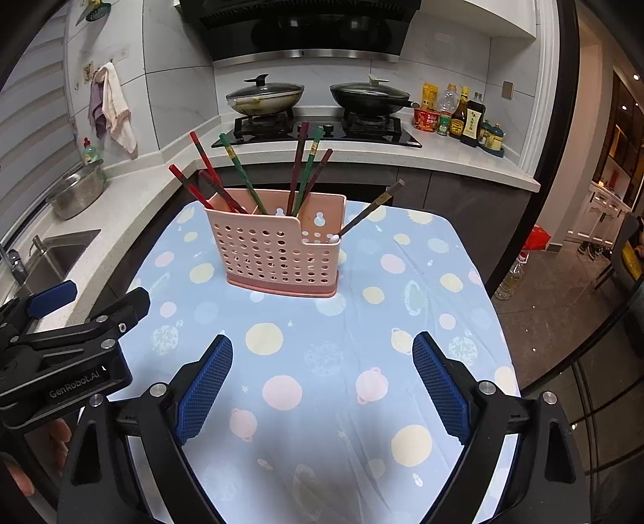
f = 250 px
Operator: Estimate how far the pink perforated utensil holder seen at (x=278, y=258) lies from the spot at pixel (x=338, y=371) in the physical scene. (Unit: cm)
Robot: They're about 17.0 cm apart.
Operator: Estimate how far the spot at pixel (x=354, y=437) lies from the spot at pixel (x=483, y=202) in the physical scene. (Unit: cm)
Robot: They're about 92.9 cm apart.
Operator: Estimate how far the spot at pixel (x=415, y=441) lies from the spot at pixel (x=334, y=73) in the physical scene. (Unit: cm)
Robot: They're about 136.4 cm apart.
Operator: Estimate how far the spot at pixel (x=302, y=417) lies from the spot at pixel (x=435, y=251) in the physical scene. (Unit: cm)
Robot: They're about 39.0 cm apart.
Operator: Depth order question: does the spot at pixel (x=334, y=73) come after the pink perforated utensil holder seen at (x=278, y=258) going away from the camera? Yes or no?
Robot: Yes.
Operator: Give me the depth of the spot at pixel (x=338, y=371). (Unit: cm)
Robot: Looks like 30.1 cm.
